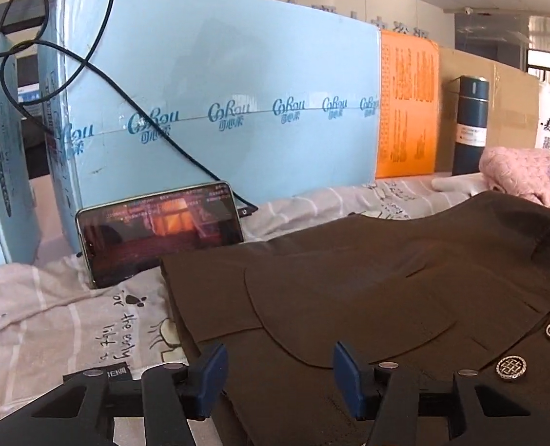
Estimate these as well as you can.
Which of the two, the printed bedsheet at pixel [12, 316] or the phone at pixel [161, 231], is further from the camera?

The phone is further away.

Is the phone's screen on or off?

The phone's screen is on, showing a reddish, dim image.

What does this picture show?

A dark brown garment with decorative buttons lies on a printed cloth in front of a two-fingered gripper, with a propped-up phone, large light-blue and orange boxes, a dark cylindrical container and a pink knitted-looking item behind it.

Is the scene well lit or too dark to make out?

It is well lit, and the main objects are easy to make out.

